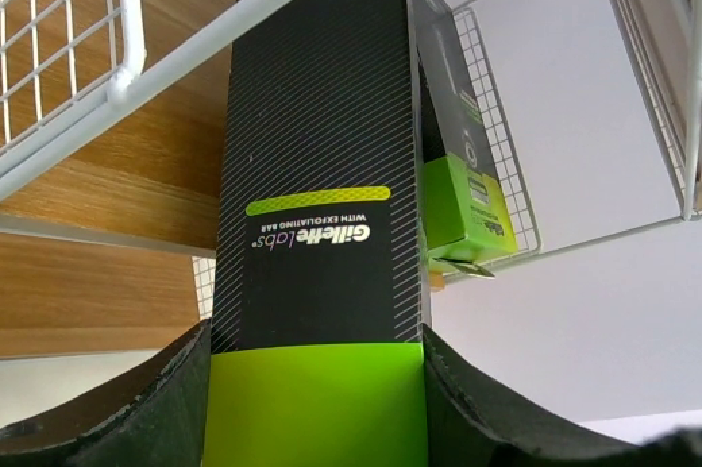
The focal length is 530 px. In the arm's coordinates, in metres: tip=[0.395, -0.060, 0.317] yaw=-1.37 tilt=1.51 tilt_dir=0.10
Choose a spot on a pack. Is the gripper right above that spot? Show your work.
Pack: pixel (315, 250)
Going straight down, the gripper lands at: (202, 364)
Offset right in the image ≈ -0.023 m, ignoring height (the point only appears right of the landing spot because of the viewpoint)
Offset up in the image ≈ 0.008 m
Image right, in the arm's axes = (cos(yaw), sin(yaw)) = (cos(-1.37), sin(-1.37)) = (0.199, -0.980)
Image up, in the arm's axes = (-sin(yaw), cos(yaw)) = (0.980, 0.199)
Move = offset right * image right + offset up * image up = -0.023 * (0.199, -0.980) + 0.008 * (0.980, 0.199) = (0.003, 0.024) m
Goal = tip + move = (0.395, -0.060) + (0.003, 0.024) = (0.398, -0.036) m
Distance to move = sqrt(0.003^2 + 0.024^2) = 0.024 m
Lined up (within 0.02 m)? 0.024 >= 0.02, so no
